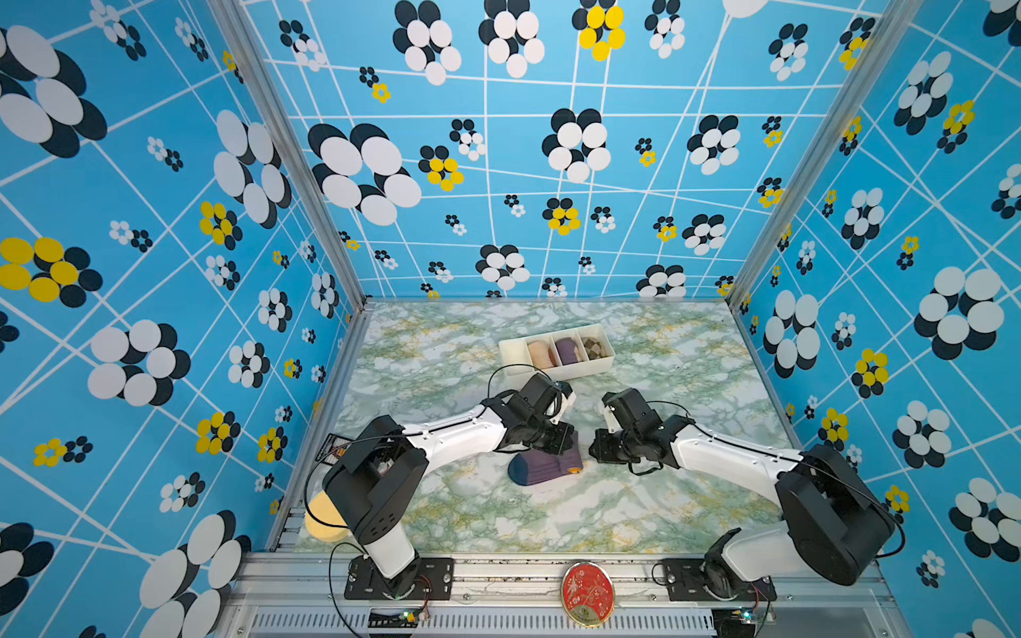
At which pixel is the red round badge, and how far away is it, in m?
(588, 594), 0.705 m
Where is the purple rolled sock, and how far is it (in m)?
(566, 346), 1.050 m
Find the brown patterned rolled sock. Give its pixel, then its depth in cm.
(592, 346), 104.8 cm
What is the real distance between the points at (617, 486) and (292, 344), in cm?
81.3
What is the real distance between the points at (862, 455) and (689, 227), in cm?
65.2
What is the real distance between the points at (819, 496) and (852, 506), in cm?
5.1
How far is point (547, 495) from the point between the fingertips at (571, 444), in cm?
12.3
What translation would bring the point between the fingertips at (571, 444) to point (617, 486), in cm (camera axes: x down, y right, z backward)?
9.6, 10.1, -1.0
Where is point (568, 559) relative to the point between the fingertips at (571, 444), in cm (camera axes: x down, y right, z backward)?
21.5, -1.5, 6.3
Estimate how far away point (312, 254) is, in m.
1.016
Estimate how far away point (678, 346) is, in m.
1.117
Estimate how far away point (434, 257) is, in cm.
114.3
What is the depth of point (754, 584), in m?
0.742
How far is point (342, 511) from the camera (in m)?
0.462
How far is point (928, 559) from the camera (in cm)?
67.2
